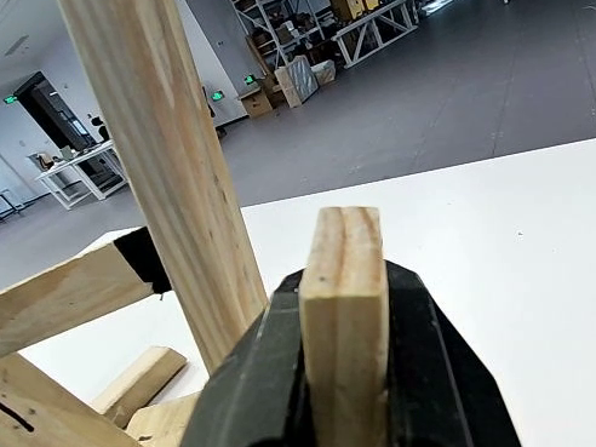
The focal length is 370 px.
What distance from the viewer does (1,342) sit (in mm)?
172

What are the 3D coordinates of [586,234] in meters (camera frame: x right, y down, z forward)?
(0.189, 0.007, 0.222)

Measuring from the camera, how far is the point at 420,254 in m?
0.284

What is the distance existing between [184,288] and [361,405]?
0.303ft

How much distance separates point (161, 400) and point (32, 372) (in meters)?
0.107

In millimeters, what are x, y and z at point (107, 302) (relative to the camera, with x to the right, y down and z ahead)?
(-77, 33, 159)

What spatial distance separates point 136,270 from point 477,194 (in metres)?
0.279

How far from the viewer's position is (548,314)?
19.0cm

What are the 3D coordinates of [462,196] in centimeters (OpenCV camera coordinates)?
(15.0, -2.5, 32.5)

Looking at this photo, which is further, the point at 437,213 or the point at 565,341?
the point at 437,213

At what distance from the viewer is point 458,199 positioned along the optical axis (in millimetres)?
323

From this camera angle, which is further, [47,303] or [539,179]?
[539,179]

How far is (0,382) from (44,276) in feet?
0.238

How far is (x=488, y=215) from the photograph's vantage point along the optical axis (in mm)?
286

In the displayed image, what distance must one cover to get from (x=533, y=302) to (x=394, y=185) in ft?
0.725

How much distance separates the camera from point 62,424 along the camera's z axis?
0.645 ft

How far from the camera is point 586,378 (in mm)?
154

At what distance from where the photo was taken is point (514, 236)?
0.251 meters

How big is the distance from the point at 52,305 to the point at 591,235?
0.972ft

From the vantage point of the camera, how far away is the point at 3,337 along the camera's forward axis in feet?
0.561

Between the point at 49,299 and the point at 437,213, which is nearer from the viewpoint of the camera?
the point at 49,299
